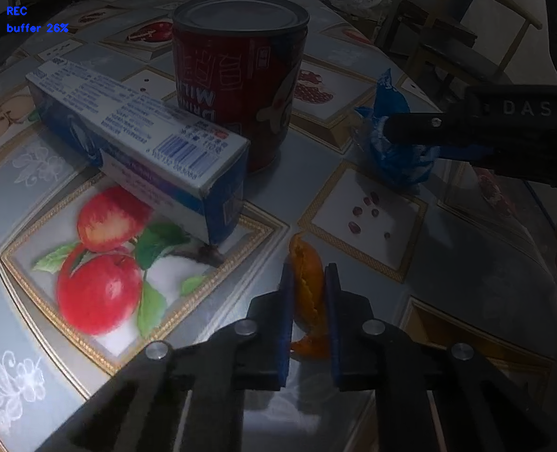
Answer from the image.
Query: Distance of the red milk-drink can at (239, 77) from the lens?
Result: About 0.105 metres
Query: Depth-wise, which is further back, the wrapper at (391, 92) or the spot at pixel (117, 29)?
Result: The spot at pixel (117, 29)
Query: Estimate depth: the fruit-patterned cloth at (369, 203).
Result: About 0.172 metres
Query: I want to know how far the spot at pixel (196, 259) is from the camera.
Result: About 0.137 metres
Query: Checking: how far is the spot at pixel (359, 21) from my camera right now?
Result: About 1.062 metres
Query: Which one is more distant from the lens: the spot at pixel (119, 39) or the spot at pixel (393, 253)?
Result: The spot at pixel (119, 39)
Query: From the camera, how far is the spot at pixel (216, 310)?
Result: About 0.125 metres
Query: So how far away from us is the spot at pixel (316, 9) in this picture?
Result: About 0.402 metres
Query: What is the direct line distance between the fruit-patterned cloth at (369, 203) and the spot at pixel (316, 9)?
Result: About 0.434 metres
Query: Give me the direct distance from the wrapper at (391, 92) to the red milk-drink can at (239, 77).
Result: About 0.120 metres
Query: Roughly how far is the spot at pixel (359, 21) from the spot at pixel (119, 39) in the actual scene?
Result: About 1.220 metres
